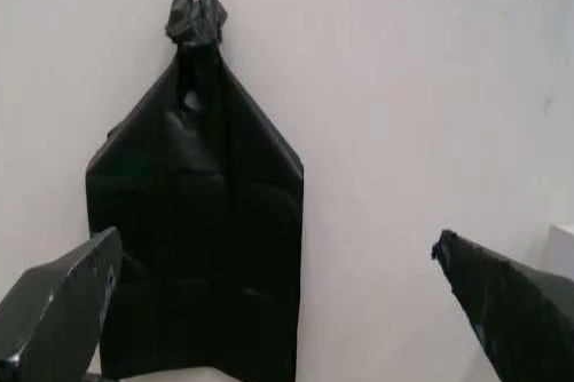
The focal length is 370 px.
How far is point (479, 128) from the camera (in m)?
0.473
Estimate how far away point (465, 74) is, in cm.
46.3
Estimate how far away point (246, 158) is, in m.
0.484
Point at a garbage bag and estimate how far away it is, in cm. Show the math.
Pixel: (197, 178)
Edge pixels: (86, 186), (303, 194)
Apparent size = sqrt((303 - 86)^2 + (194 - 186)^2) = 217 px
Physical size: about 28.9 cm
Distance = focal length * physical size / apparent size = 370 * 28.9 / 217 = 49.3 cm
